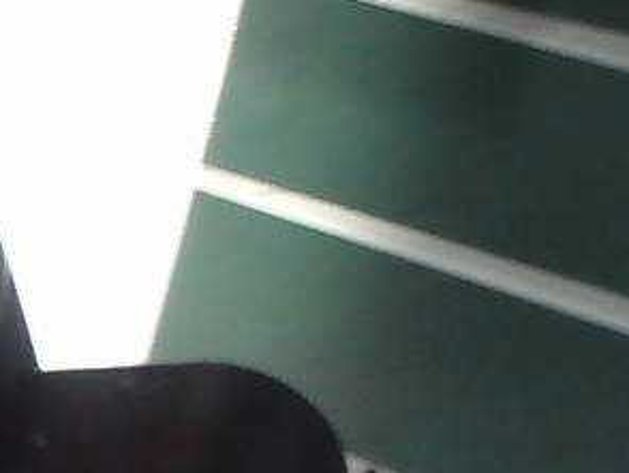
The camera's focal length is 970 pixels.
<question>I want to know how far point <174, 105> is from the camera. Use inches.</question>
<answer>13</answer>
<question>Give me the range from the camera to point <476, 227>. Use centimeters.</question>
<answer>31</answer>
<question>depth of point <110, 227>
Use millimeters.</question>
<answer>342</answer>
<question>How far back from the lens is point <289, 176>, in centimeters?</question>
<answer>33</answer>
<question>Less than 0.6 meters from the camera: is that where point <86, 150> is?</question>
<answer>Yes</answer>
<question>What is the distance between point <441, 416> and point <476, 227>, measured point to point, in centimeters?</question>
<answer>6</answer>
